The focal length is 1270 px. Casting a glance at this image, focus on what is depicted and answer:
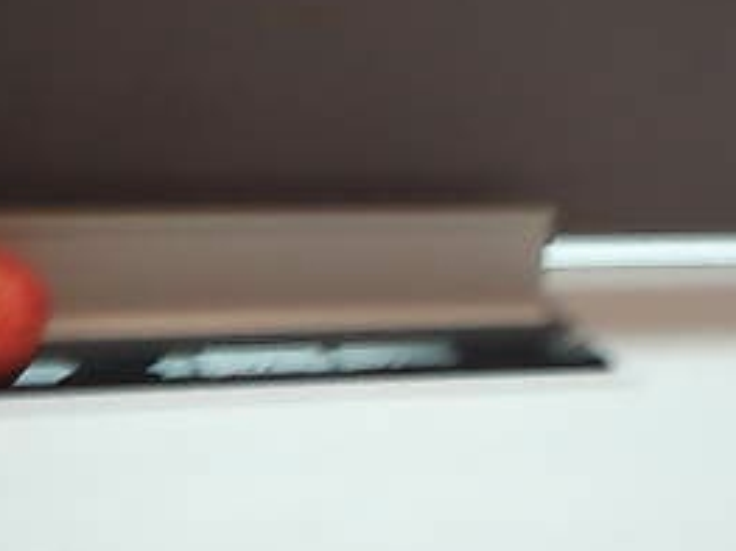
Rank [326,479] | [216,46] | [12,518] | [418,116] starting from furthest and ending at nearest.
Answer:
[418,116]
[216,46]
[326,479]
[12,518]

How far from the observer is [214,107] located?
2.287ft

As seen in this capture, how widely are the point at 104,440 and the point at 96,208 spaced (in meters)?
0.174

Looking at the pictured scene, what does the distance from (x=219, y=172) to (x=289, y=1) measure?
0.105m

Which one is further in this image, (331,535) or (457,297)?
(457,297)

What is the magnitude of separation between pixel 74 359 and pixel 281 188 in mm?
163

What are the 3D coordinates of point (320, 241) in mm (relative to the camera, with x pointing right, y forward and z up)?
(-27, 716, 19)

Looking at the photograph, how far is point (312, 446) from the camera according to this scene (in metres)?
0.589

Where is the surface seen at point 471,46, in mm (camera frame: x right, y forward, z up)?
(60, 729, 132)

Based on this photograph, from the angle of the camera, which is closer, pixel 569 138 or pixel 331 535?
pixel 331 535

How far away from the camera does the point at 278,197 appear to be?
73.3 centimetres

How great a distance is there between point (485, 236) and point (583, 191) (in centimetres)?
8.4

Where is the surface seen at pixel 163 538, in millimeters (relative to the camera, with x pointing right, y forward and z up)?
(-81, 510, -103)

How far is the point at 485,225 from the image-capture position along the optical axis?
74.7 cm

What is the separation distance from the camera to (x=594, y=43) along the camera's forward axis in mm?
752

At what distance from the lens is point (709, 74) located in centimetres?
78.5

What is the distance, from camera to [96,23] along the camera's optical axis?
65.6 centimetres

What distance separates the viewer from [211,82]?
0.690m

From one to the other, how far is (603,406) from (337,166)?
20.2 centimetres

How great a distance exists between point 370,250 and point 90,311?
0.529ft

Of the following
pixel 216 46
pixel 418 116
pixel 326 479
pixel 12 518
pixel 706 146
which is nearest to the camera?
pixel 12 518

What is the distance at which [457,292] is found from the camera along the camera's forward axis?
75.3cm
